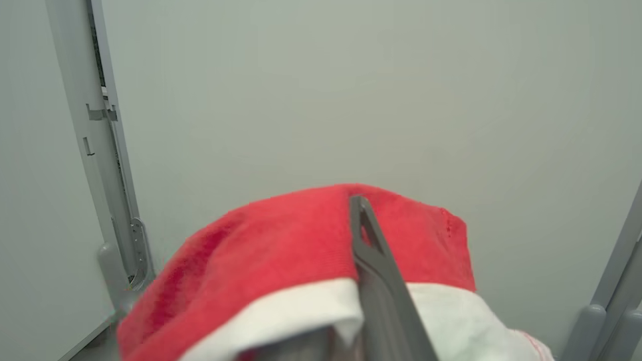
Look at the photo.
measured depth of the garment at (281, 252) - 8.0cm.
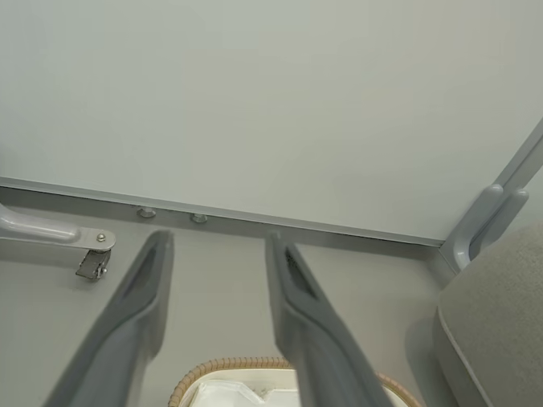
measured depth of the basket at (238, 363) - 42.8cm.
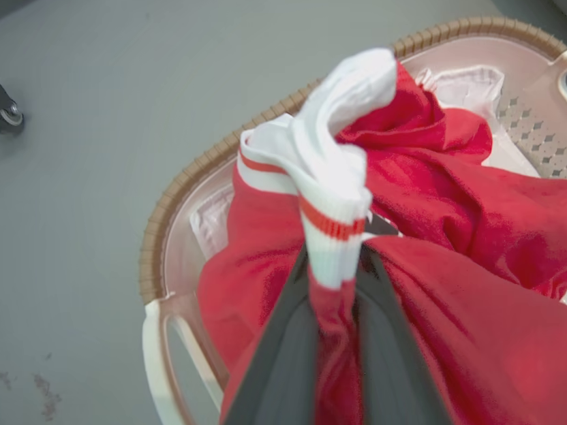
measured depth of pixel (16, 239) - 36.5cm.
